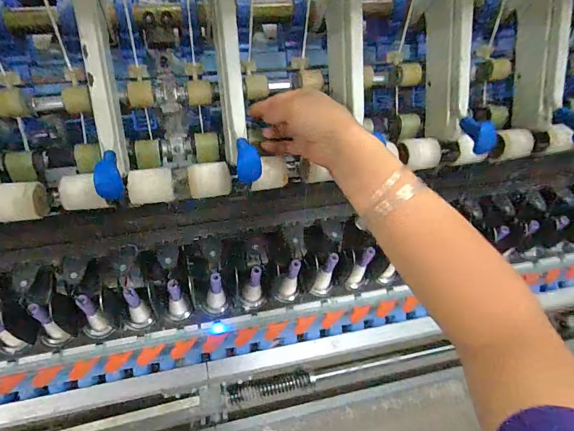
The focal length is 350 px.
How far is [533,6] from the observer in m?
0.49

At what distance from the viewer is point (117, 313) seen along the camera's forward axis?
0.58 metres

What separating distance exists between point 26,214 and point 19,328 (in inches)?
11.80

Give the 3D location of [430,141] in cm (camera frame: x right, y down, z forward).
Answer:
(17.9, -9.4, 46.9)

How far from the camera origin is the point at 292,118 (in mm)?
364

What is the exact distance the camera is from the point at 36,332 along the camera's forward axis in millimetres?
557

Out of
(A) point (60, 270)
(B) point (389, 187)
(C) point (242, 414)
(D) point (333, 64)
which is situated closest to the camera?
(B) point (389, 187)

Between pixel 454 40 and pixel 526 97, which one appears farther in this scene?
pixel 526 97

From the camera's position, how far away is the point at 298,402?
1271mm

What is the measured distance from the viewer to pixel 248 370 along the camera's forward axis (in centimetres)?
98.4

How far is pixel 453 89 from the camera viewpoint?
45.7cm

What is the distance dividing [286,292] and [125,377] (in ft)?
1.84

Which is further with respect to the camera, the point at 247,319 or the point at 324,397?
the point at 324,397

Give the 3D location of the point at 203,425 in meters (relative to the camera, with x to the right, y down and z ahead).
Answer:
(-0.286, 0.707, 1.161)

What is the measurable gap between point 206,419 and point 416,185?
1.16 metres

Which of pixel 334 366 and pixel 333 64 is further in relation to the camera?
pixel 334 366

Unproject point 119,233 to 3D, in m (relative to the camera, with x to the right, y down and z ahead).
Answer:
(-0.271, 0.028, 0.541)

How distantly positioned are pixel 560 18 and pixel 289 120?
0.38 m

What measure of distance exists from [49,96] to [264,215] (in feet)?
1.17

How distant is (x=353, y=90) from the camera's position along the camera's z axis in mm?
411

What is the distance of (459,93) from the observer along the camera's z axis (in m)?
0.45

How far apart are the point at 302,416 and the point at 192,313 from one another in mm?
848

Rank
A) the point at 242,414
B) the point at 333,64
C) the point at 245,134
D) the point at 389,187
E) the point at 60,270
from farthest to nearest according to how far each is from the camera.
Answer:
the point at 242,414 > the point at 60,270 > the point at 333,64 > the point at 245,134 > the point at 389,187
